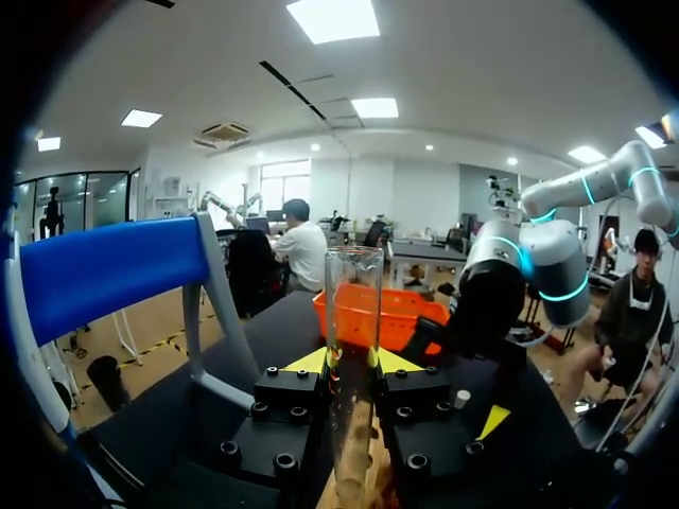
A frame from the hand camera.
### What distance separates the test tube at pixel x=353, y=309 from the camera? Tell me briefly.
The depth of the test tube at pixel x=353, y=309 is 0.09m.

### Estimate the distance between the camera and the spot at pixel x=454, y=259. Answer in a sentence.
The distance between the camera and the spot at pixel x=454, y=259 comes out to 1.70m.

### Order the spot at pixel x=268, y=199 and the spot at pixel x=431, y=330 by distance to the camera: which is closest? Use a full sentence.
Comparing how far the spot at pixel x=268, y=199 and the spot at pixel x=431, y=330 are from the camera, the nearer is the spot at pixel x=431, y=330.

